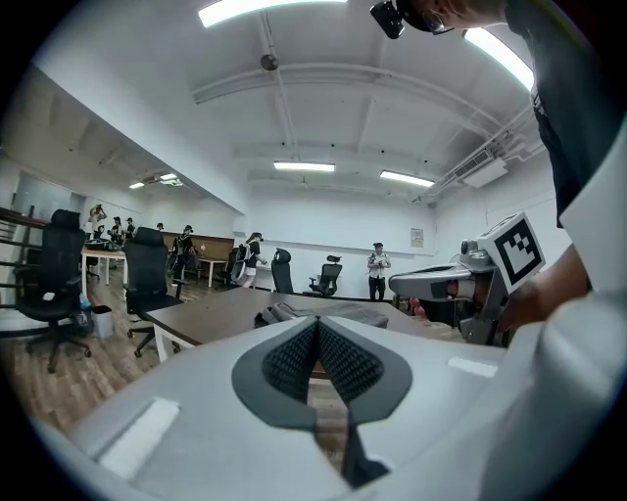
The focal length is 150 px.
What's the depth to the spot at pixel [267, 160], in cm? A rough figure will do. about 315 cm
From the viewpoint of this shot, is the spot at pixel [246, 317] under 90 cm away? yes
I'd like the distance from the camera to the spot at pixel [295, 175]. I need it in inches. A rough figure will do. about 144 in
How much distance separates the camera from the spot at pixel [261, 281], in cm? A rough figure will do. about 386 cm
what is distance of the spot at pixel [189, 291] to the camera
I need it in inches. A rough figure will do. about 101 in
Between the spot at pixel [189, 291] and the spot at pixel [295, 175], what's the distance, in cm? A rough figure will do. about 375 cm
